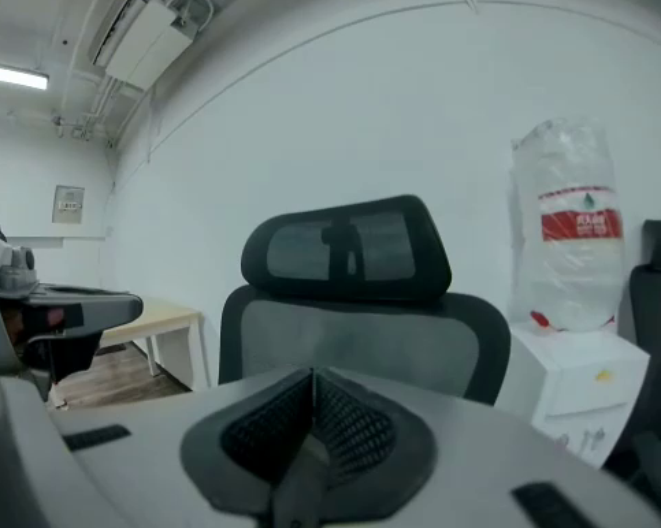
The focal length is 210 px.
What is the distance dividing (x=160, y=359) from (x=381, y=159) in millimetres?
2034

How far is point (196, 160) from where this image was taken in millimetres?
973

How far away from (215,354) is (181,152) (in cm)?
126.8

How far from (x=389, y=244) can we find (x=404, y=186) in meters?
0.37

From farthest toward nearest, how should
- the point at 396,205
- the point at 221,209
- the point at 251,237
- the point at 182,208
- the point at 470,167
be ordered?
the point at 182,208, the point at 221,209, the point at 470,167, the point at 251,237, the point at 396,205

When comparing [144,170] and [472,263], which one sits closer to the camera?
[472,263]

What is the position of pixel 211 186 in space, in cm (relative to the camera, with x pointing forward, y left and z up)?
(90.8, 59.1, 39.2)

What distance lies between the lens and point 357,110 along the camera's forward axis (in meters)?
0.61

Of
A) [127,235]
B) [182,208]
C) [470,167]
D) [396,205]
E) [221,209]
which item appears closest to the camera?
[396,205]

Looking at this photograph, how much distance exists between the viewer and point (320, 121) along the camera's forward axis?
0.66 meters

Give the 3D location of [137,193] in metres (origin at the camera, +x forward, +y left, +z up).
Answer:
(1.402, 1.759, 0.663)

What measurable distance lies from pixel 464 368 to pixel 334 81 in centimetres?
93.0

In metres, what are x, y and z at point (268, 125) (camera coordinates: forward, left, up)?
(0.758, 0.252, 0.590)

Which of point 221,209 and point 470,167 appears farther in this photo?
point 221,209

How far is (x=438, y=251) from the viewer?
0.814 feet

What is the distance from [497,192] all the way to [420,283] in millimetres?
448

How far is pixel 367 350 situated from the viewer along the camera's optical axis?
288 mm

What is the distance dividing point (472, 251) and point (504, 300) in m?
0.16

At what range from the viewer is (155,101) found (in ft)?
4.42

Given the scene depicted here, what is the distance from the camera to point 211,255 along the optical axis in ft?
2.99

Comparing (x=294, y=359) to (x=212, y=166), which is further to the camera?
(x=212, y=166)

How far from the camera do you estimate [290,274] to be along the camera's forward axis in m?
0.35

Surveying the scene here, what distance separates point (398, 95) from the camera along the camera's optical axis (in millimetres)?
551
